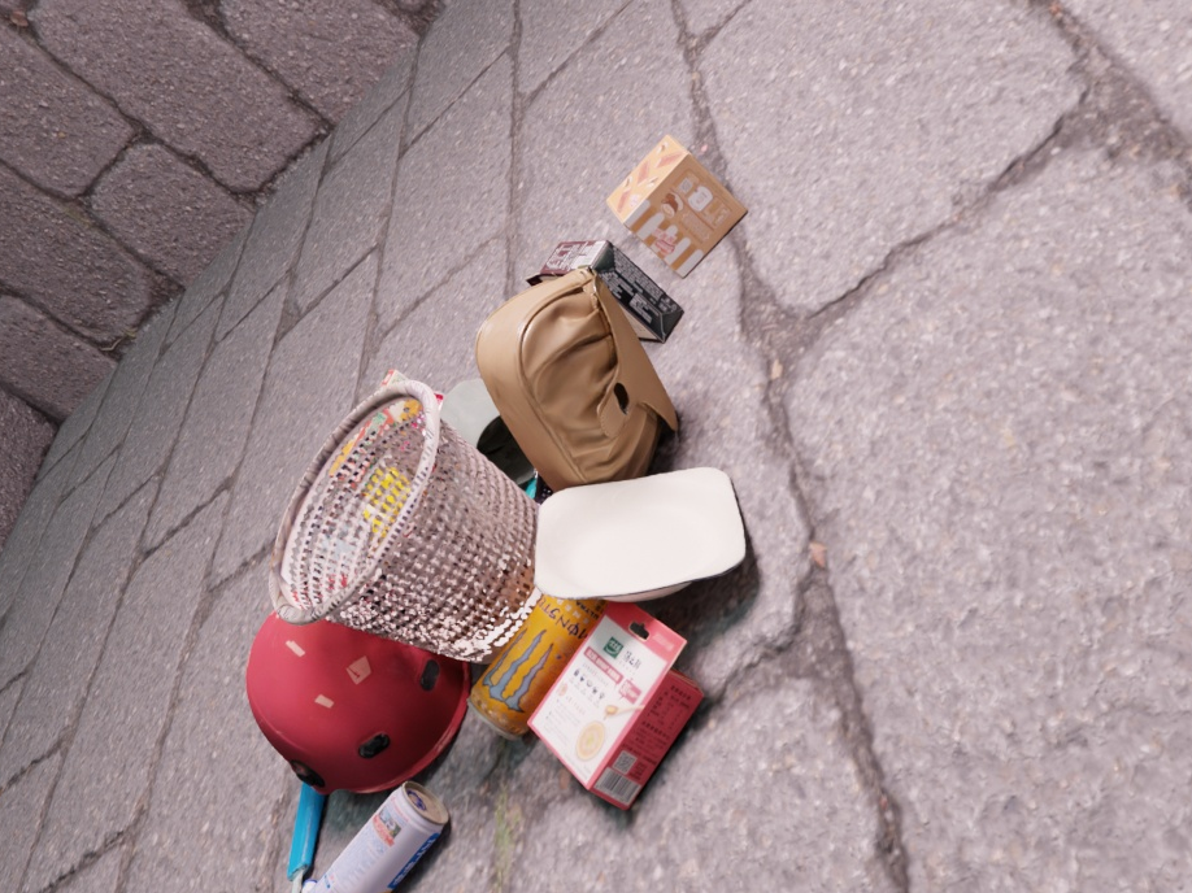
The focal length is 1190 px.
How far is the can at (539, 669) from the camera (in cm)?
98.6
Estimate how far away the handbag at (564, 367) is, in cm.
103.1
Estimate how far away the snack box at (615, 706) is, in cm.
89.2
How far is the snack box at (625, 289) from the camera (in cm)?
120.7
